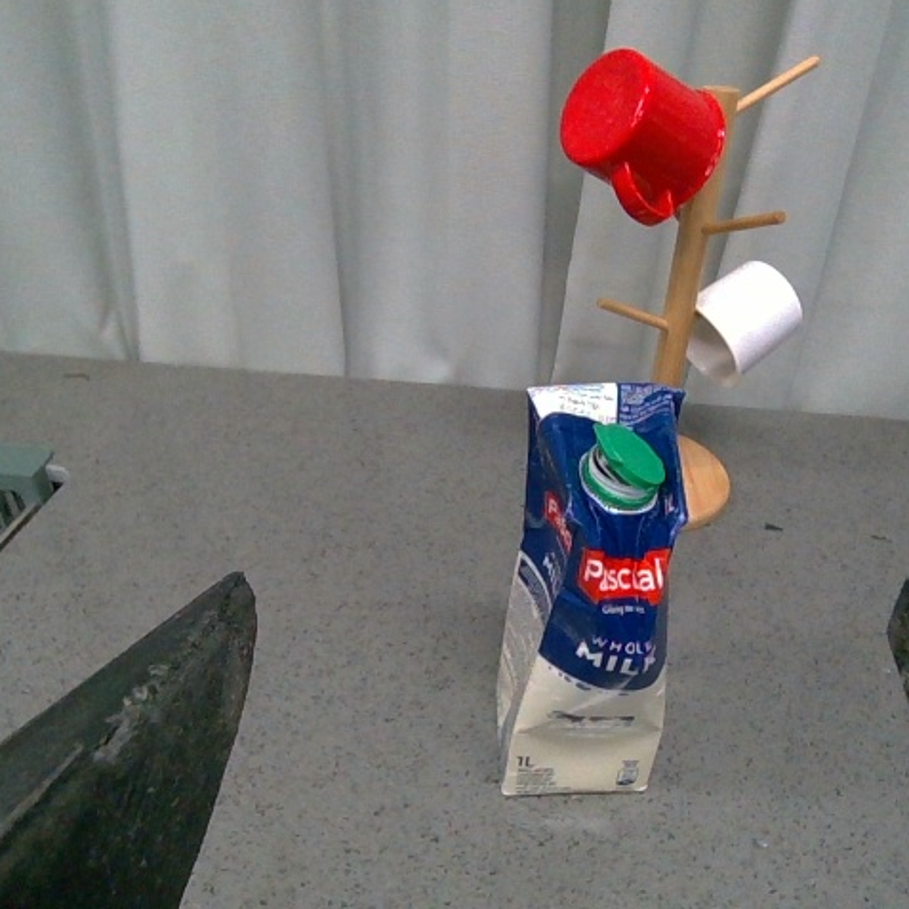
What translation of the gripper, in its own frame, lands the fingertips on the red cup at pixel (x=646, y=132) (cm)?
Right: 7.1 centimeters; up: 1.7 centimeters; forward: 36.2 centimeters.

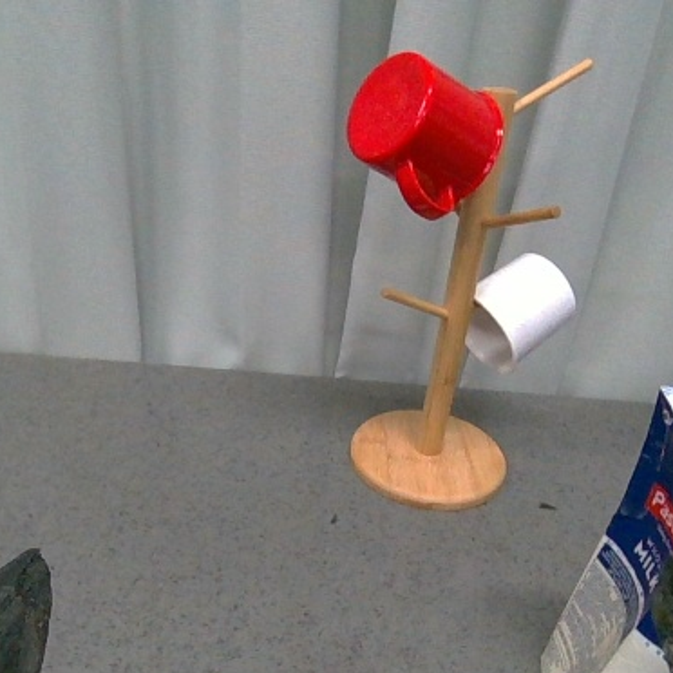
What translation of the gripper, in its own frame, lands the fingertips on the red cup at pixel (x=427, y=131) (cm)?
Right: 7.4 centimeters; up: 1.7 centimeters; forward: 36.2 centimeters.

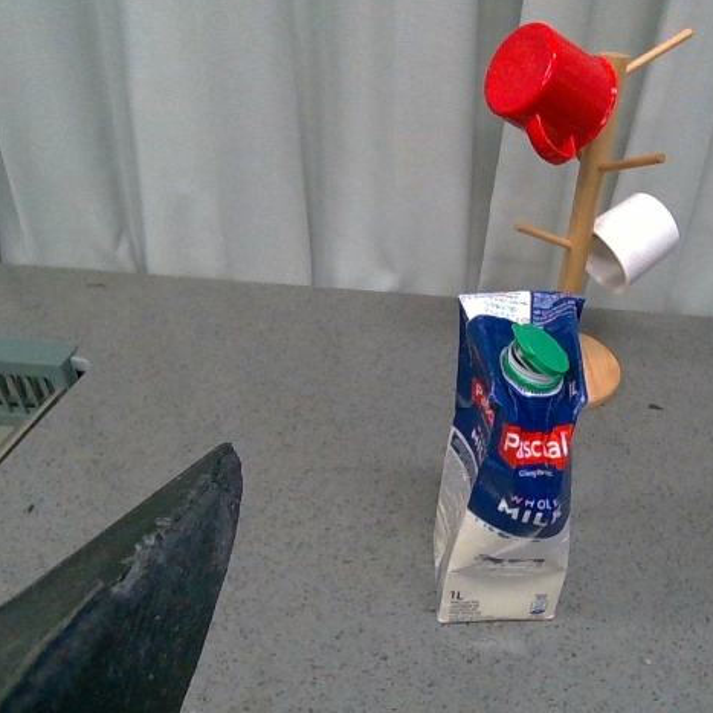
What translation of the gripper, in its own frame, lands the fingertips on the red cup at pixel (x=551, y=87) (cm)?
Right: 6.9 centimeters; up: 1.9 centimeters; forward: 36.1 centimeters.

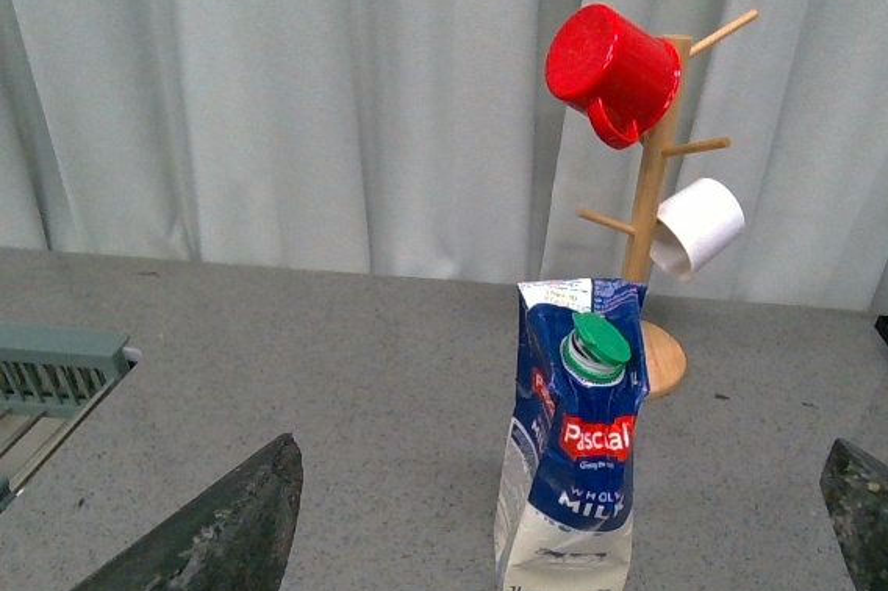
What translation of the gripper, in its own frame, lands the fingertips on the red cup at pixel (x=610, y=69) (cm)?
Right: 6.2 centimeters; up: 2.0 centimeters; forward: 35.8 centimeters.

